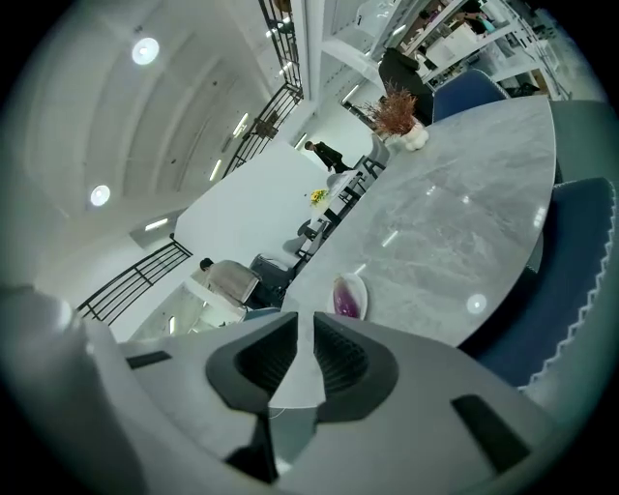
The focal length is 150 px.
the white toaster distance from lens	not visible
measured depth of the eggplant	307 mm
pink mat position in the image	not in view
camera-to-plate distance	336 mm
